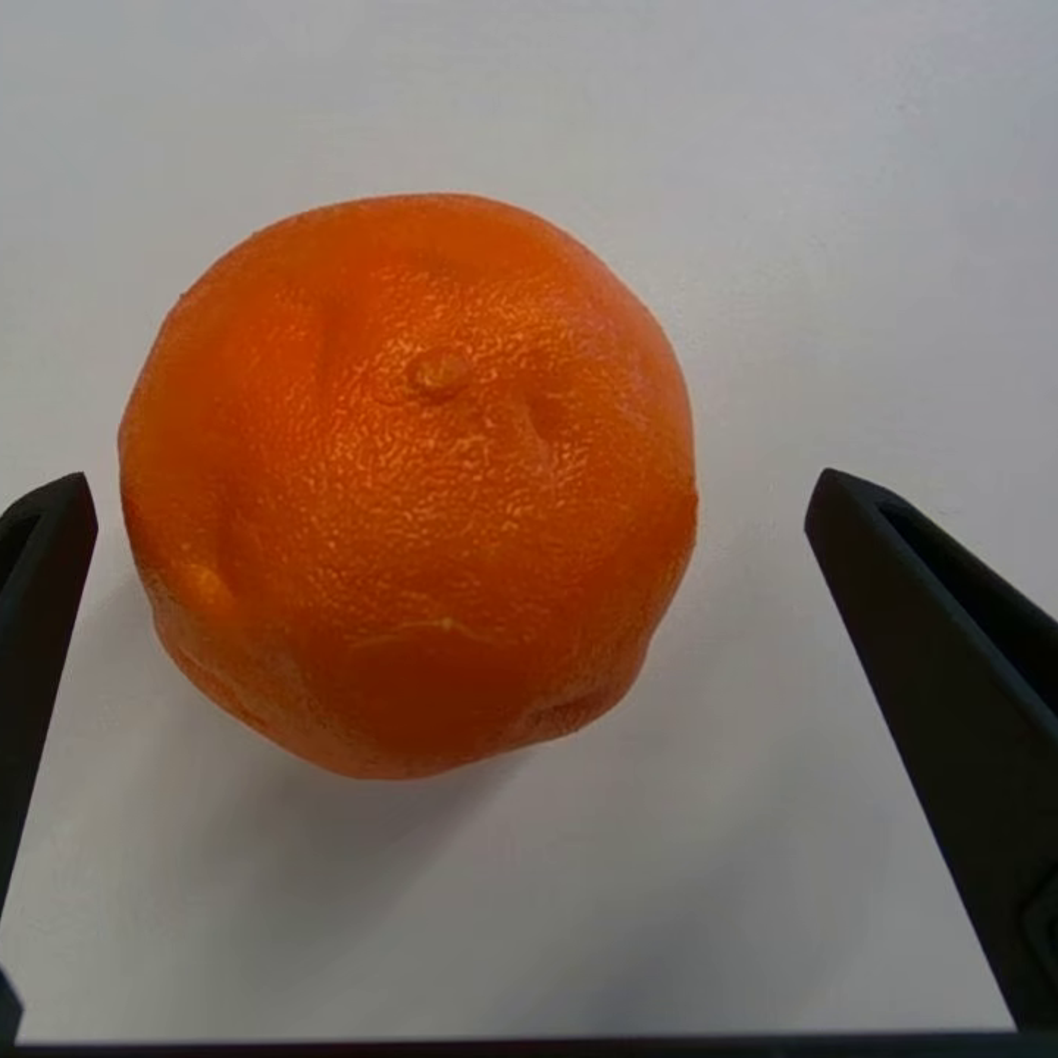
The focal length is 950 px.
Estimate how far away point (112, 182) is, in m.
0.185
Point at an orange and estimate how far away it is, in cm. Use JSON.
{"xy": [410, 484], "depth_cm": 9.5}
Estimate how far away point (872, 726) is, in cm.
16.9
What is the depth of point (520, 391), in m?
0.098
